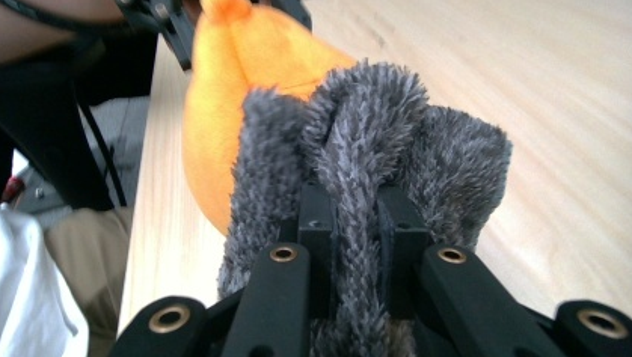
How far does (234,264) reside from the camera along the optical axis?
9.2cm

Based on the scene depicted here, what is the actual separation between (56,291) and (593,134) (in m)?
0.448

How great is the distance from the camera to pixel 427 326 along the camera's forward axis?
0.067 meters

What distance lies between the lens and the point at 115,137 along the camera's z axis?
148.4 cm

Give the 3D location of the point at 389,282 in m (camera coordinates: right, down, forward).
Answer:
(0.017, 0.024, 0.075)

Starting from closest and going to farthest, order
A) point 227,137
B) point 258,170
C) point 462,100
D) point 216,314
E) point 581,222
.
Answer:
1. point 216,314
2. point 258,170
3. point 227,137
4. point 581,222
5. point 462,100

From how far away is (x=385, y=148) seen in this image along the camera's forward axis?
0.286 feet

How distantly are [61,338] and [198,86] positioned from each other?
24.8 centimetres

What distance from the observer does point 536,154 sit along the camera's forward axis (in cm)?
23.6

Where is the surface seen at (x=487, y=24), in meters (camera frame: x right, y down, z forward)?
(0.200, -0.179, 0.379)

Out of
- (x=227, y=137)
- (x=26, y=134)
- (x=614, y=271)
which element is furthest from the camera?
(x=26, y=134)

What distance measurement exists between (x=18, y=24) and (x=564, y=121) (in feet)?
1.525

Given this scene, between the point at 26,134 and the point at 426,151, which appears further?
the point at 26,134

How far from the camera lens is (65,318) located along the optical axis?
0.267 meters

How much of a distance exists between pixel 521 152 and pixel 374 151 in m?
0.204

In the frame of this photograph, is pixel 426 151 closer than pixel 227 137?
Yes

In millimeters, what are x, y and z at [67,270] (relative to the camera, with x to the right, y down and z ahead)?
(-228, 84, 298)

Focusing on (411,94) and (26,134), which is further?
(26,134)

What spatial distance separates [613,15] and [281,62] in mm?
432

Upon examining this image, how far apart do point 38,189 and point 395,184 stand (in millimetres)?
1600

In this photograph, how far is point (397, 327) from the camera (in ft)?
0.264

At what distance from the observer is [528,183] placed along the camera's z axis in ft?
0.722

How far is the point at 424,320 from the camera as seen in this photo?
0.069m
